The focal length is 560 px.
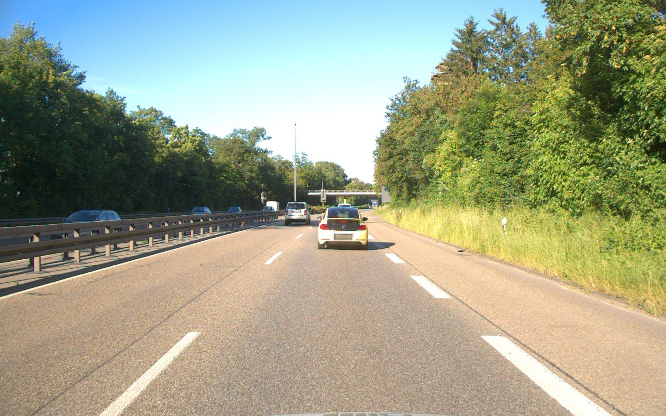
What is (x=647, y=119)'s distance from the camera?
13.6 meters

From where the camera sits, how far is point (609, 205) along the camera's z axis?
1391 centimetres

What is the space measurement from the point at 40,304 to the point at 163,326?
2673 mm

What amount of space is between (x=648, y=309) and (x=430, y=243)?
48.4 feet

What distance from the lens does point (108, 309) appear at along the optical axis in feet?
26.8

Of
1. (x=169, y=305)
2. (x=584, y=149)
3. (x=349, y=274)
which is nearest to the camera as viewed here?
(x=169, y=305)

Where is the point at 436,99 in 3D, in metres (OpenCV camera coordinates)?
(9.84, -9.79, 53.12)

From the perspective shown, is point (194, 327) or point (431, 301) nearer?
point (194, 327)

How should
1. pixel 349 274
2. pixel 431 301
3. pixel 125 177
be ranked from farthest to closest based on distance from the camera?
pixel 125 177
pixel 349 274
pixel 431 301

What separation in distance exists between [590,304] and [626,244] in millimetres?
3876

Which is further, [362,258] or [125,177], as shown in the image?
[125,177]

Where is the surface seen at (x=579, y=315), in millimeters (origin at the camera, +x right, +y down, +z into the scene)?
(3597, 1491, 8157)

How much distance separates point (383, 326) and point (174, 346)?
2.57 meters

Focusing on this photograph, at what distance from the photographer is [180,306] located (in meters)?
8.51

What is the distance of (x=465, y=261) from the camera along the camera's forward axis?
15947 mm

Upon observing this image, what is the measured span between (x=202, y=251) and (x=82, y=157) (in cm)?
3329

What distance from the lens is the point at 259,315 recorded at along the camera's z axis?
7.87 m

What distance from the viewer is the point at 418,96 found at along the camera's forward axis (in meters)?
53.5

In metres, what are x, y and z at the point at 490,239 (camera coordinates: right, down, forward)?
(4.88, 0.92, 17.34)

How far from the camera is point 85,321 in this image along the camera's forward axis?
729cm

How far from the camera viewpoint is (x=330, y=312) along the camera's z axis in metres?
8.19

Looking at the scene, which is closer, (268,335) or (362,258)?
(268,335)

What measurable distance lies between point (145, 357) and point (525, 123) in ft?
76.2
